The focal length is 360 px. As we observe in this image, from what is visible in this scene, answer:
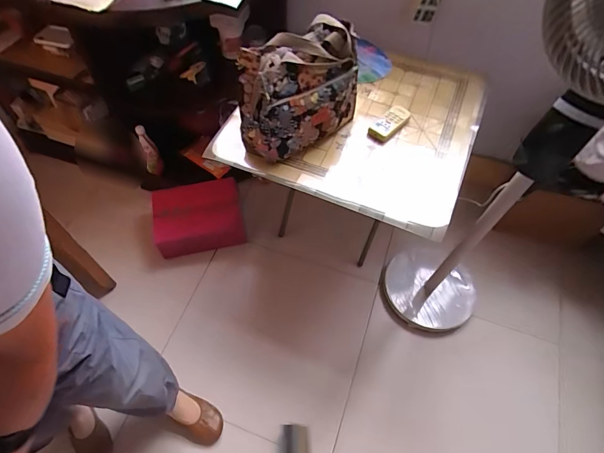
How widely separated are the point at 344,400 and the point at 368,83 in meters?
0.925

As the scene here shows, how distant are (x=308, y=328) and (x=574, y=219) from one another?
95.0cm

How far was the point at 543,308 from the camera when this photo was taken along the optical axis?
4.308 feet

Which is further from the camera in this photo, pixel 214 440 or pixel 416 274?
pixel 416 274

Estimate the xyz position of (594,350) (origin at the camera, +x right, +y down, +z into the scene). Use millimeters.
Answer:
(945, 408, 1218)

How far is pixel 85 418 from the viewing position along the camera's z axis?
92.2cm

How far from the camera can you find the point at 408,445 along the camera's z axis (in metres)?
1.005

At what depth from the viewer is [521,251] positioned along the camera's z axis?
1.387m

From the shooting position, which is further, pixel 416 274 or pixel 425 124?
pixel 416 274

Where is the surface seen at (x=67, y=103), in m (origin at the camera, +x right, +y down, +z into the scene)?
(-0.784, -0.406, 1.186)

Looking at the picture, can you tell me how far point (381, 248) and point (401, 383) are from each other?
0.457 m

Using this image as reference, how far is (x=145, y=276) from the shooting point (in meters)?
1.243

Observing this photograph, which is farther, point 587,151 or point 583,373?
point 583,373

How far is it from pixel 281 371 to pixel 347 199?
0.612 meters

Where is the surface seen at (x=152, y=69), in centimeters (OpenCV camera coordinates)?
(-48.6, -50.2, 118.3)

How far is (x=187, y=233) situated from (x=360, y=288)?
62.4cm

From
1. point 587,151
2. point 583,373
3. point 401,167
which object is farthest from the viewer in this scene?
point 583,373

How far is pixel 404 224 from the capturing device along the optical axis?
2.753 ft

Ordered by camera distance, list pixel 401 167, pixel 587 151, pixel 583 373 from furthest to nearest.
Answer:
pixel 583 373 → pixel 587 151 → pixel 401 167

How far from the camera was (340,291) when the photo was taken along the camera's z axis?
1247 mm

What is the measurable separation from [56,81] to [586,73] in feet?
4.377

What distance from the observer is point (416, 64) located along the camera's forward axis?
1.114m

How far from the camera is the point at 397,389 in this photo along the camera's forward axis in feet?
3.513
